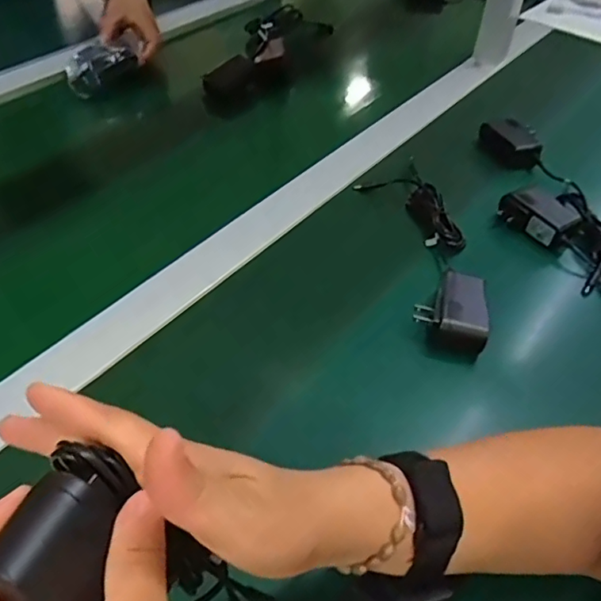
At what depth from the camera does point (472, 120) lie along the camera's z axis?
697mm

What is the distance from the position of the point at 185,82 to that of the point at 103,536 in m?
0.97

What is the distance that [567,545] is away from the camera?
1.020 ft

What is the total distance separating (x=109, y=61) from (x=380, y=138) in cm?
38.9

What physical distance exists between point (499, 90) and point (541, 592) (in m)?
0.65

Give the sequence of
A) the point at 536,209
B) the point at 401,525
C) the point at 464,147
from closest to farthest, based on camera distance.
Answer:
1. the point at 401,525
2. the point at 536,209
3. the point at 464,147

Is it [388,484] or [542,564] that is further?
[542,564]

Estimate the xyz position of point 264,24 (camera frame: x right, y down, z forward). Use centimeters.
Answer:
(-5.8, -44.1, 89.3)

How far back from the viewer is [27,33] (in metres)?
1.10

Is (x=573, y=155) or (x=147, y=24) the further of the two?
(x=573, y=155)

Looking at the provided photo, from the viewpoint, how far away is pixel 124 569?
8.08 inches

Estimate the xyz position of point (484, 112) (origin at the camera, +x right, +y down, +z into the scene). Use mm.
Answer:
(231, -236, 703)

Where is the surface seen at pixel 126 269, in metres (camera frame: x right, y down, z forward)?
(-0.242, -0.044, 0.778)

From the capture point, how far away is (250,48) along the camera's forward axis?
0.90 metres

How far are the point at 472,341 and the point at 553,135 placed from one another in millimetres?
784

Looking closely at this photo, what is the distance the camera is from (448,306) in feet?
1.52

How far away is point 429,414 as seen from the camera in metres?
0.67

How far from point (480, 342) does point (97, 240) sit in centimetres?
53.9

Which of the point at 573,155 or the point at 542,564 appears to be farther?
the point at 573,155

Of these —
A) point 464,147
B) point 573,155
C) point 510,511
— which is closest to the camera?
point 510,511

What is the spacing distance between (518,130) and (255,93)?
1.240ft

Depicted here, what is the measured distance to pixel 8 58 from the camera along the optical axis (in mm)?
1095

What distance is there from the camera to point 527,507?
31.2 centimetres
